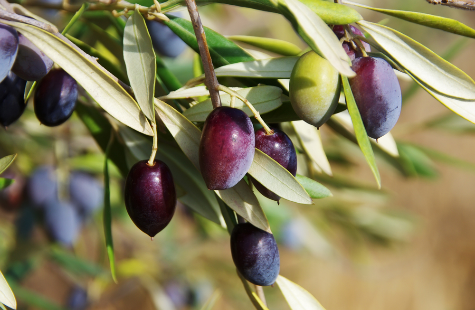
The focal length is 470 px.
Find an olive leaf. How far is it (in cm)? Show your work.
Location: (191, 150)
Edge pixels: (155, 99), (268, 231)
Span in the image = √((268 − 155)² + (231 − 99)²) = 174 px
Real span ≈ 5.0 cm
Distance = focal length × real span / span in the image = 470 × 5.0 / 174 = 13.5 cm
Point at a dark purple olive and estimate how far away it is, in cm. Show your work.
Location: (226, 148)
Edge pixels: (219, 189), (232, 108)
Span in the image = √((232 − 219)² + (189 − 108)²) = 82 px
Real span ≈ 2.0 cm
Distance = focal length × real span / span in the image = 470 × 2.0 / 82 = 11.5 cm
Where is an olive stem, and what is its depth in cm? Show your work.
Location: (249, 106)
Edge pixels: (219, 85), (273, 132)
Span in the image = √((273 − 219)² + (132 − 85)²) = 72 px
Real span ≈ 1.8 cm
Distance = focal length × real span / span in the image = 470 × 1.8 / 72 = 11.8 cm
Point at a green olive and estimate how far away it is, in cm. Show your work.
Location: (314, 89)
Edge pixels: (311, 51), (317, 127)
Span in the image = √((317 − 311)² + (127 − 51)²) = 76 px
Real span ≈ 2.0 cm
Distance = focal length × real span / span in the image = 470 × 2.0 / 76 = 12.4 cm
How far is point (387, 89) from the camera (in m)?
0.12
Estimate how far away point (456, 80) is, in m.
0.13
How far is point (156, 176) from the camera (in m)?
0.13
